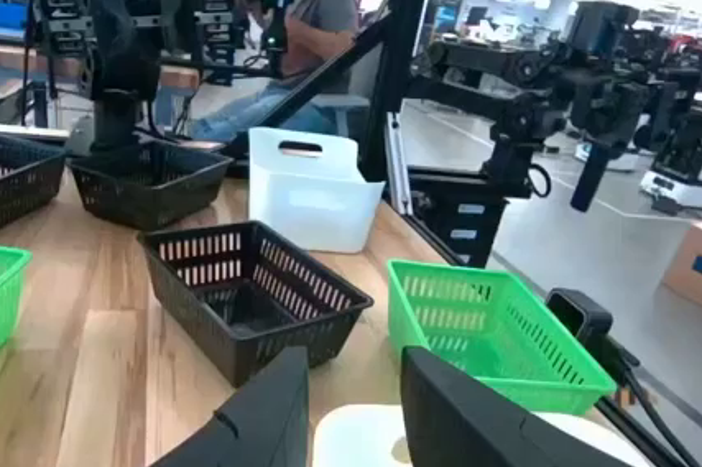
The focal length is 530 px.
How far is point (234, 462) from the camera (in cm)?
6.1
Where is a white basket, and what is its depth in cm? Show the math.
Pixel: (314, 201)
Opposite edges: (250, 183), (379, 200)
Span in pixels = sqrt((379 - 250)^2 + (200 - 183)^2) = 130 px
Actual span ≈ 13.5 cm
Depth = focal length * actual span / span in pixels = 530 * 13.5 / 130 = 55.0 cm
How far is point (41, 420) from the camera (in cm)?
30.7
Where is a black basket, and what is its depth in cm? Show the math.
Pixel: (255, 300)
Opposite edges: (149, 234), (328, 359)
Span in pixels = sqrt((328 - 149)^2 + (359 - 234)^2) = 218 px
Actual span ≈ 17.4 cm
Depth = focal length * actual span / span in pixels = 530 * 17.4 / 218 = 42.3 cm
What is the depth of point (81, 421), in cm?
31.2
